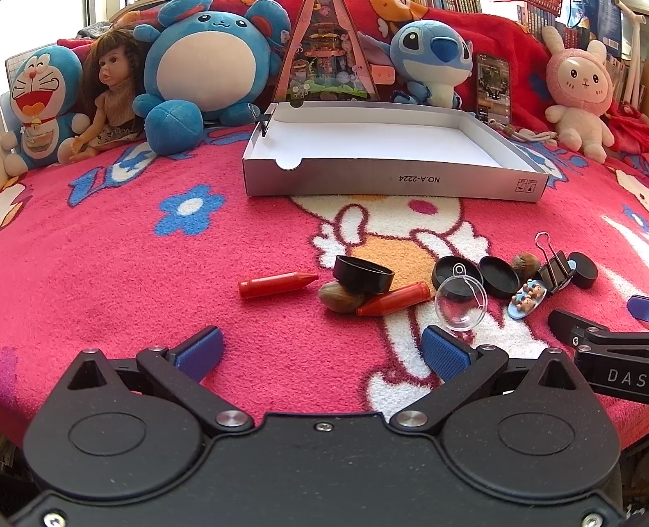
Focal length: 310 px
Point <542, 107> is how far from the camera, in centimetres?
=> Approximately 47.9 cm.
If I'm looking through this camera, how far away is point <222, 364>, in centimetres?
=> Approximately 13.9 cm.
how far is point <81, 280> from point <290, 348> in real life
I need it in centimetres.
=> Approximately 16.8 cm.
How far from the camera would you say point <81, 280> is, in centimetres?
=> Approximately 17.4 cm.
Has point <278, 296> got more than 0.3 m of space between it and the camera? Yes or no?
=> No.
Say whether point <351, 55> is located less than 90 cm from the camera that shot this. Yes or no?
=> Yes.
